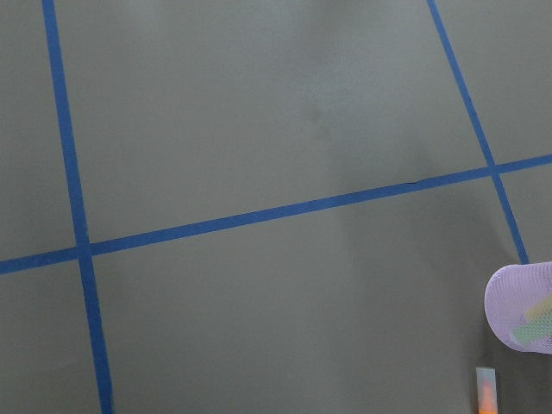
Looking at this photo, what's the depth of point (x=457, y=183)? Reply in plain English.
Judging by eye, point (x=457, y=183) is 0.410 m from the camera.
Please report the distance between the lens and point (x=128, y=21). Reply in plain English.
The distance between the camera and point (x=128, y=21) comes out to 0.376 m.
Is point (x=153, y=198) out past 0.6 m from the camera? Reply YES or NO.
NO
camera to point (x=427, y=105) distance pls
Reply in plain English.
In this image, the depth of point (x=427, y=105) is roughly 0.424 m.
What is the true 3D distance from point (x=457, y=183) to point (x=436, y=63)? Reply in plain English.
Straight-line distance, point (x=457, y=183) to point (x=436, y=63): 0.137 m.
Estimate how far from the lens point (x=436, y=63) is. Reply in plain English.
Point (x=436, y=63) is at a depth of 0.439 m.
